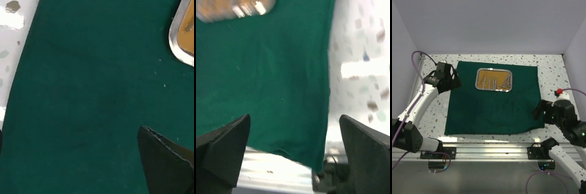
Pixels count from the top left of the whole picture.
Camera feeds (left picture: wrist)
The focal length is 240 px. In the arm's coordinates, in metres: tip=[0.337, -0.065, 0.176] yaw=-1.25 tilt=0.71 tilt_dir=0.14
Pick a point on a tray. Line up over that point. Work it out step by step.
Tray: pixel (180, 49)
Going straight down, the gripper lands at: (55, 92)
Offset right in the picture ≈ 0.166 m
Offset up in the picture ≈ 0.058 m
Picture right, in the arm's axes = (cos(yaw), sin(yaw)) = (cos(-1.25), sin(-1.25)) = (0.315, -0.949)
Picture up, in the arm's axes = (-sin(yaw), cos(yaw)) = (0.949, 0.315)
Move = offset right * picture right + offset up * picture up = 0.166 * (0.315, -0.949) + 0.058 * (0.949, 0.315) = (0.107, -0.139) m
New position = tip + move = (0.337, -0.065) + (0.107, -0.139) = (0.444, -0.204) m
Distance to move = sqrt(0.107^2 + (-0.139)^2) = 0.175 m
Lined up already (within 0.02 m)? 0.175 >= 0.02, so no
